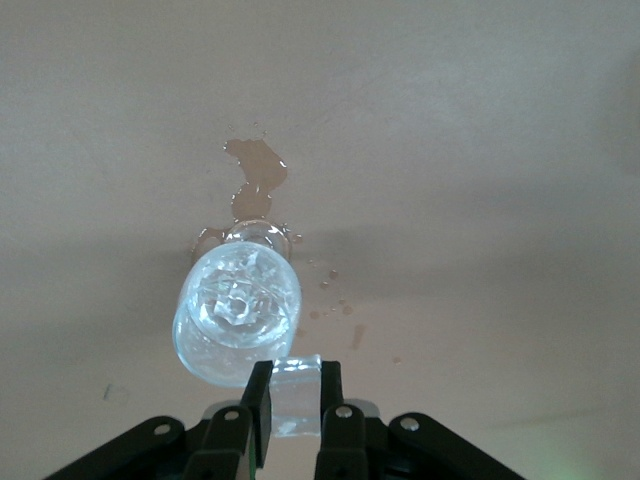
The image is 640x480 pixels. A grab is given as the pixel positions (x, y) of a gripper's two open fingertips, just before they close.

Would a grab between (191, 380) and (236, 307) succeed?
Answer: Yes

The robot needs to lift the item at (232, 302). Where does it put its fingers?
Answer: [[164, 356], [294, 351]]

